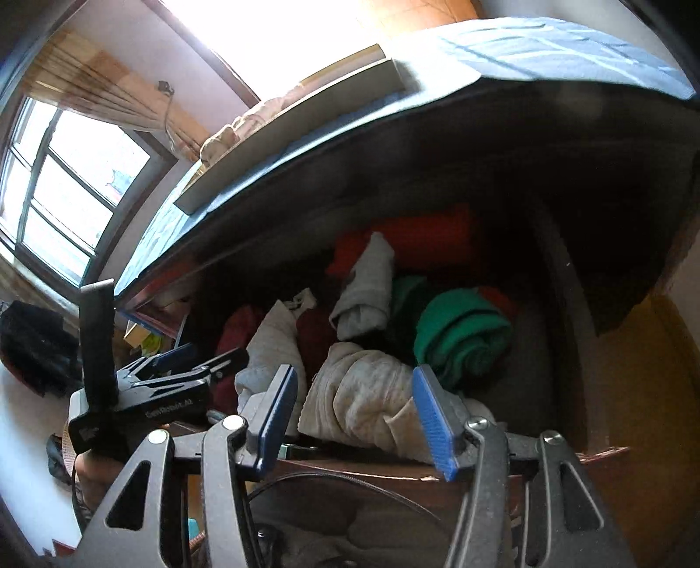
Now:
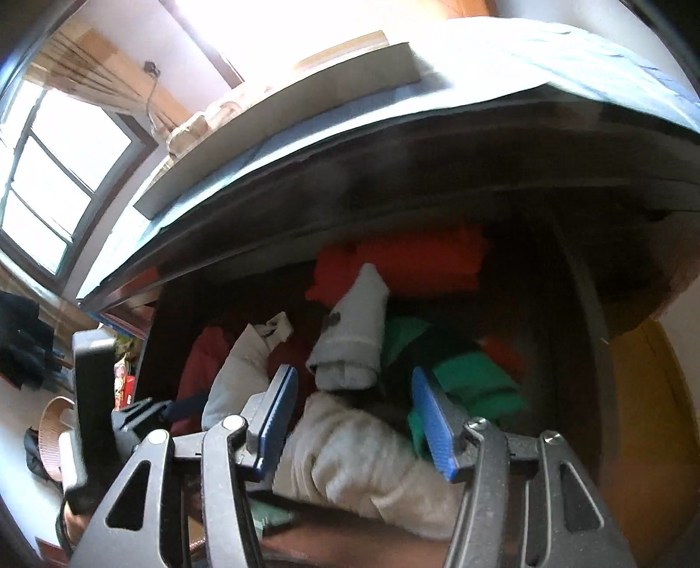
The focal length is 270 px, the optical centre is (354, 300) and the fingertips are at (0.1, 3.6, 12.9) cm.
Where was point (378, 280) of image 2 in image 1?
[386, 244]
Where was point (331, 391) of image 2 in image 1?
[350, 339]
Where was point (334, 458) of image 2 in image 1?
[352, 384]
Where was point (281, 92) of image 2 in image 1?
[297, 107]
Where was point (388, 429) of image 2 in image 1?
[398, 362]
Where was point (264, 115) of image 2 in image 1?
[284, 125]
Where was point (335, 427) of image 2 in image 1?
[352, 362]
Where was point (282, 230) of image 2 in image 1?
[304, 212]
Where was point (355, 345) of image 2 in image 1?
[368, 292]
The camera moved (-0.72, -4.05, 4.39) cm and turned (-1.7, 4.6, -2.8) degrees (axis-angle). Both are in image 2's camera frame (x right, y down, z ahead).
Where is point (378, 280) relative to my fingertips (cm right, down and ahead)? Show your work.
Same point in image 1: (386, 244)
Lens distortion: small
Corrected for the turn = (386, 244) rotated by (1.7, -4.6, 2.8) degrees = (367, 237)
Disparity in y = 237 - 280 = -43 px
Pixels from centre = 237 - 300 = -63 px
Depth = (focal length × move down - pixels from centre × move ahead) / disparity = (270 × (-4.05) - (-63) × 4.39) / (-43) = (-1093.5 - (-276.57)) / (-43) = -816.93 / (-43) = 19.0 cm
Right of the camera = (x - centre x) × depth / focal length = (378 - 354) × 19.0 / 270 = 1.7 cm
Down from the camera = (y - centre y) × depth / focal length = (280 - 300) × 19.0 / 270 = -1.4 cm
From the fingertips = (right, down, depth) - fingertips = (1.7, -1.4, 19.0) - (0.1, 3.6, 12.9) = (1.6, -5.0, 6.1) cm
Is that point where the fingertips would close? no
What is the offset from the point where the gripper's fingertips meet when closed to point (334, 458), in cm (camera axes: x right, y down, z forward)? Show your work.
Same point in image 1: (352, 384)
Lens distortion: too large to triangulate
Estimated depth ≈ 14.0 cm
Right of the camera ≈ -1.1 cm
Down from the camera ≈ 9.4 cm
From the fingertips = (right, down, depth) - fingertips = (-1.1, 9.4, 14.0) - (0.1, 3.6, 12.9) = (-1.2, 5.8, 1.1) cm
Is that point where the fingertips would close? no
